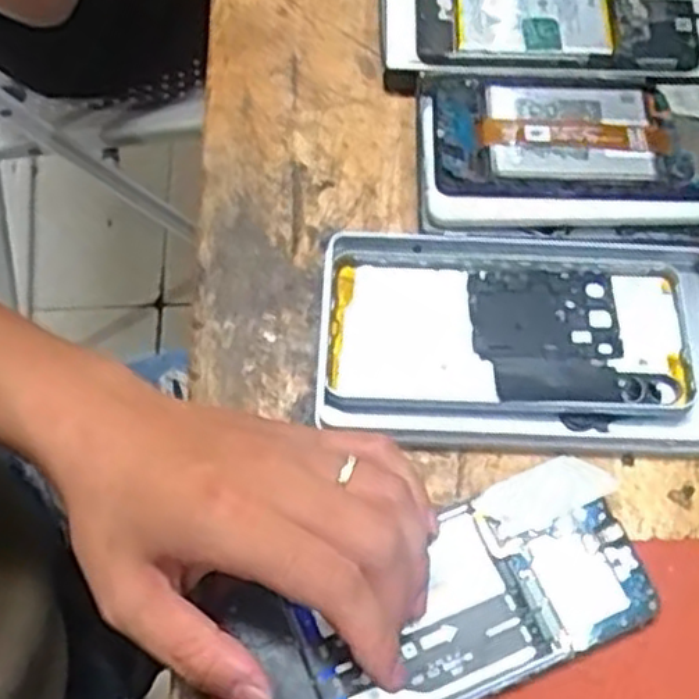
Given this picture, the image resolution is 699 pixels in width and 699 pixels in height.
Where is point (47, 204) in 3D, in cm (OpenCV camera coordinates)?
(-40.8, -19.5, 128.0)

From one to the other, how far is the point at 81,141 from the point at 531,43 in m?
0.461

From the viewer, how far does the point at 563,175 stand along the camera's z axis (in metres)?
0.439

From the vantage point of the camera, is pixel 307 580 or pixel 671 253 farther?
pixel 671 253

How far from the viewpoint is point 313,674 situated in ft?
1.123

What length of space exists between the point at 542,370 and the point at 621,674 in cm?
13.3

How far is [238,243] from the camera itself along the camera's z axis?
44.4cm

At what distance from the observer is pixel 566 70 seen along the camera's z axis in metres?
0.482

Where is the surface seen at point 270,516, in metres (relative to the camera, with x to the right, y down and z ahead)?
(-0.027, 0.058, 0.317)

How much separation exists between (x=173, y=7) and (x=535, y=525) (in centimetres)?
54.7

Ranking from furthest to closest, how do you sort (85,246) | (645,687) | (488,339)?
(85,246) → (488,339) → (645,687)

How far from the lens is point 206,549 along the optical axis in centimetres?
31.3

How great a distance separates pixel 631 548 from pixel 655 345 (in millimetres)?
98

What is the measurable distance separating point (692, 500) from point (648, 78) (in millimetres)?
222

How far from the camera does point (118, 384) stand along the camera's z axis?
373 mm

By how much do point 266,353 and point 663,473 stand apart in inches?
7.20

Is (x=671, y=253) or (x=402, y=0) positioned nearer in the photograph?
(x=671, y=253)

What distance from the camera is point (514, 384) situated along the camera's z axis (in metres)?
0.401

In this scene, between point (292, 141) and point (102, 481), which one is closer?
point (102, 481)

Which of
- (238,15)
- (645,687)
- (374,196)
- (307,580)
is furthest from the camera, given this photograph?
(238,15)

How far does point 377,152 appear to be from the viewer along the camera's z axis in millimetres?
471

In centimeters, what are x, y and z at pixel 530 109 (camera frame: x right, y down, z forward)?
(8.9, -11.8, 45.5)

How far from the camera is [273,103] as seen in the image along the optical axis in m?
0.481
